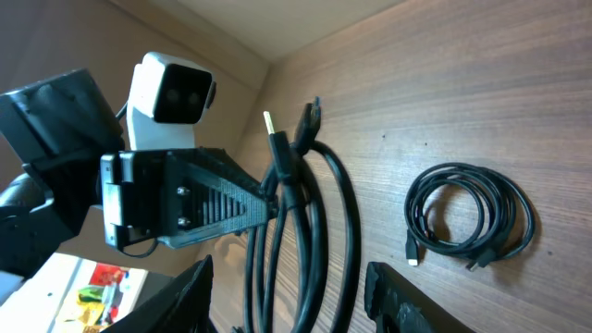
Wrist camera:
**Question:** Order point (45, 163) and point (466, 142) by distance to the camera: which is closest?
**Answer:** point (45, 163)

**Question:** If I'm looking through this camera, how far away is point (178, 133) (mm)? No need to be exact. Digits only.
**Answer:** 217

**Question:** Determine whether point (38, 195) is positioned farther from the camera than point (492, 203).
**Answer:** No.

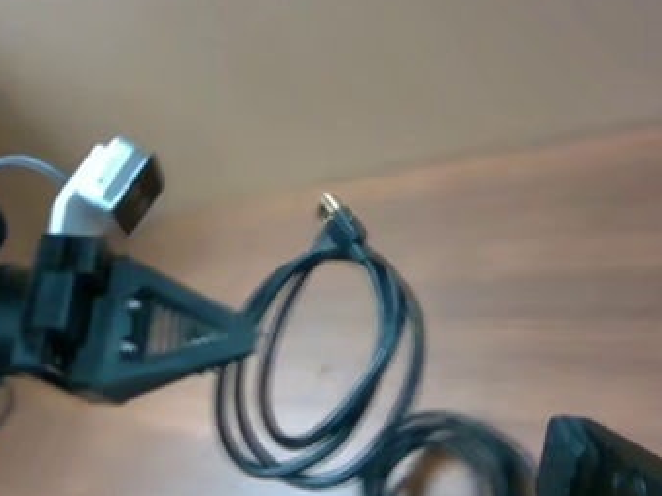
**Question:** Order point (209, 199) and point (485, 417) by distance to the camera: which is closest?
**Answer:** point (485, 417)

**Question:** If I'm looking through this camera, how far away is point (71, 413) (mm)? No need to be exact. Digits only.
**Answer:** 802

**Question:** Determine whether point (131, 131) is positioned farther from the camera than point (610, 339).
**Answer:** Yes.

